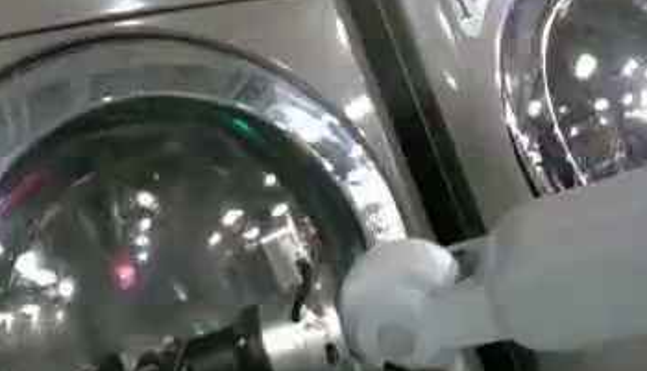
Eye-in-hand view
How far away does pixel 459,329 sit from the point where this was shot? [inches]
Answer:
16.4 in
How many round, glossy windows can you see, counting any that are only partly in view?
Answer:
There are two round, glossy windows in view.
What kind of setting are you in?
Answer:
In front of front-loading laundry machines
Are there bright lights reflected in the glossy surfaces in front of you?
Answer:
Yes, many bright spots.
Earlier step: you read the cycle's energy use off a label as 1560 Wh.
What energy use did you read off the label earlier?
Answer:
1560 Wh
